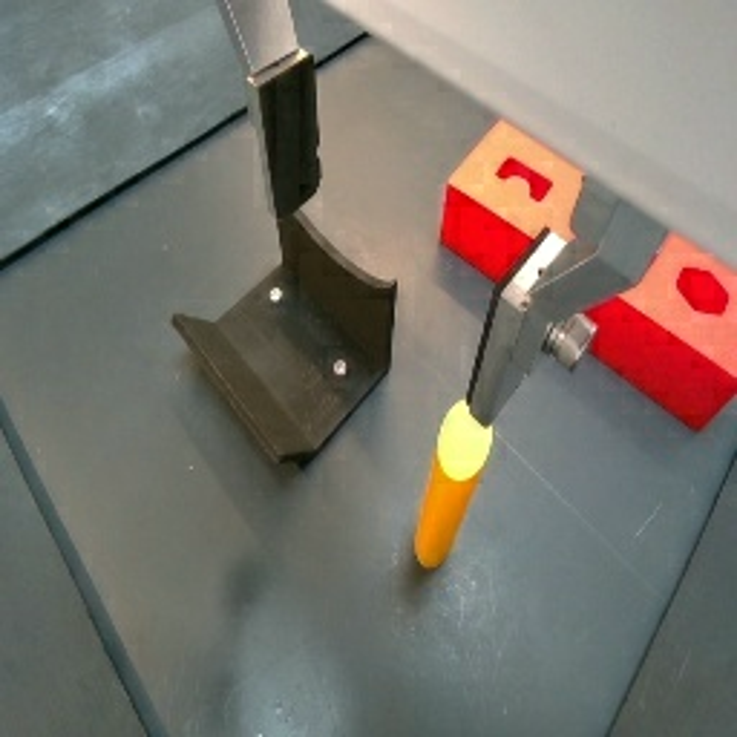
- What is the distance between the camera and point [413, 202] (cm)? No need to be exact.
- 43 centimeters
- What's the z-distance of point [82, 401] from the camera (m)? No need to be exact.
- 0.33 meters
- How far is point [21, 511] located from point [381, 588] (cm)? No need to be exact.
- 23 centimeters
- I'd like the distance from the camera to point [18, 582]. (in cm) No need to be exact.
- 25 centimeters
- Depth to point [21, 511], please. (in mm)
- 282 millimeters
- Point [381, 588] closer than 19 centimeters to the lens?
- no
